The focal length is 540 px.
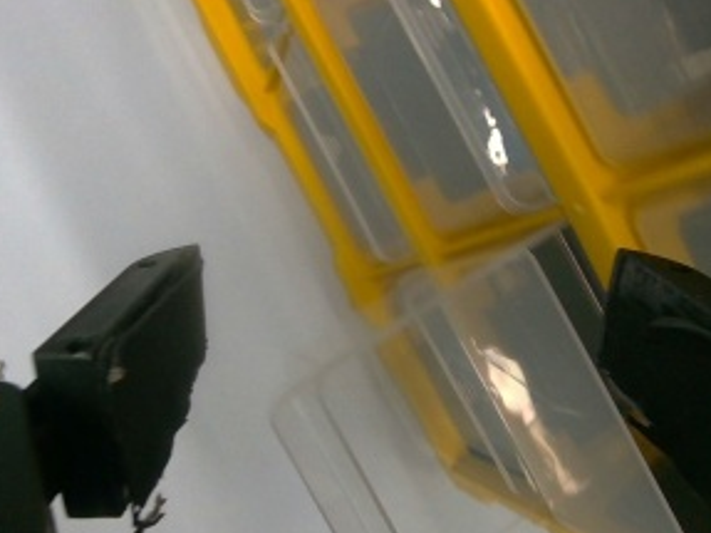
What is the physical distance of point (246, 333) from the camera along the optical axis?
314 mm

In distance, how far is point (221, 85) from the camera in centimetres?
32.6

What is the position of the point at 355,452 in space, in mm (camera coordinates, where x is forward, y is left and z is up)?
(322, 0, -111)

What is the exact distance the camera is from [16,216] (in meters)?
0.29

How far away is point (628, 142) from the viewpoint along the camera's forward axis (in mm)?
123

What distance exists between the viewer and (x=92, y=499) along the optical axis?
0.231 ft

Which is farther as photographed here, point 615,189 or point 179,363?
point 615,189

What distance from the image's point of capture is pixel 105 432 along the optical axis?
6.7cm

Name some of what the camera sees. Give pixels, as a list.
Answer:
- clear drawer (469, 378)

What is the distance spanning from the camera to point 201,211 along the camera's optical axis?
1.033 feet

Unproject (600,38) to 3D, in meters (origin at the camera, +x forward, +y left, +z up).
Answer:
(0.118, -0.054, 0.051)

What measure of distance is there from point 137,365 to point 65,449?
0.01 metres

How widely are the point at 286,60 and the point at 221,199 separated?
108 millimetres

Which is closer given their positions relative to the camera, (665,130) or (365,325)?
(665,130)

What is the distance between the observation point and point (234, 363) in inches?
12.23

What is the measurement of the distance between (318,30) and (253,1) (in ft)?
0.13

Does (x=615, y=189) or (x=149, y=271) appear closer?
(x=149, y=271)

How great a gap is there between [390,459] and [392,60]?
0.24 m
